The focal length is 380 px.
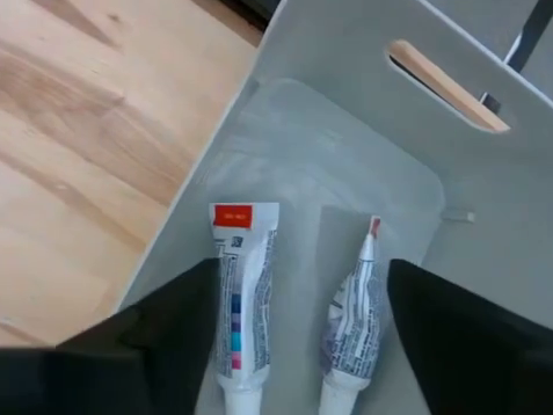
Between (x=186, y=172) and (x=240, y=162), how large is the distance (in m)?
0.03

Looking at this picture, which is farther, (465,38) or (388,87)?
(388,87)

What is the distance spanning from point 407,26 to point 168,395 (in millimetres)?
122

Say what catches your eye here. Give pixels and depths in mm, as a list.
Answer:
- grey bin [547,150]: 141 mm

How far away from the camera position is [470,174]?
18.2 cm

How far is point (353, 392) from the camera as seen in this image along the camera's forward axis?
0.18 meters

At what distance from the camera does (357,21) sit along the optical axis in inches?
5.00

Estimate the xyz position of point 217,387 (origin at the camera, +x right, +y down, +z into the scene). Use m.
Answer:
(-0.029, 0.087, 0.180)

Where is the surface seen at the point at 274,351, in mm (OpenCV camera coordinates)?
(-1, 72, 187)

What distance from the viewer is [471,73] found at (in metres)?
0.13

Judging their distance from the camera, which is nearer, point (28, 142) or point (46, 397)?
point (46, 397)

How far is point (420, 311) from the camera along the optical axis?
0.09 meters

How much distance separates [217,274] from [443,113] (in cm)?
11.4

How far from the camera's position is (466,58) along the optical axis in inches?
4.80

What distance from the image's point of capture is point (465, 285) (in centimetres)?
17.4

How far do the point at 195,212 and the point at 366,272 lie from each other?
0.08 meters

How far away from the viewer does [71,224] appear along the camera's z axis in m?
0.16

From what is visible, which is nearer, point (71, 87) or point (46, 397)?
point (46, 397)
